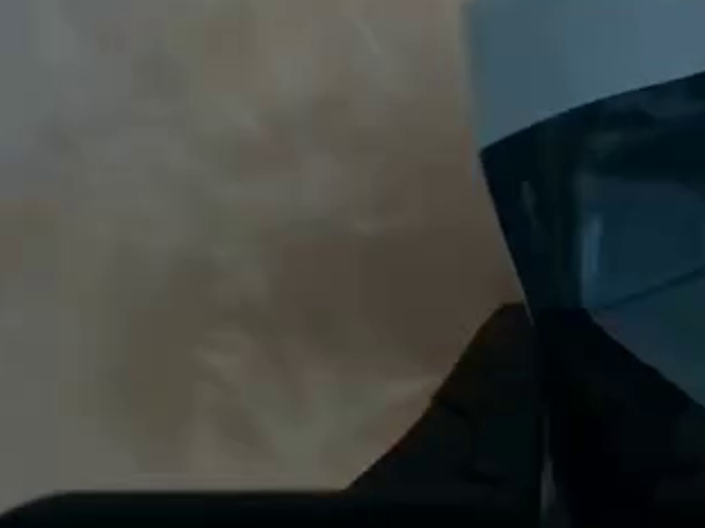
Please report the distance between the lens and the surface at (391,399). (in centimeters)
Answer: The depth is 12.5 centimeters.
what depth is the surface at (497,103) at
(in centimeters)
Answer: 11.5 centimeters or so.
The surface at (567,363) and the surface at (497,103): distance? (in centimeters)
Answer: That's roughly 5.0 centimeters.
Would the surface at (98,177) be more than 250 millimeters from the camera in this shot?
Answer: No.
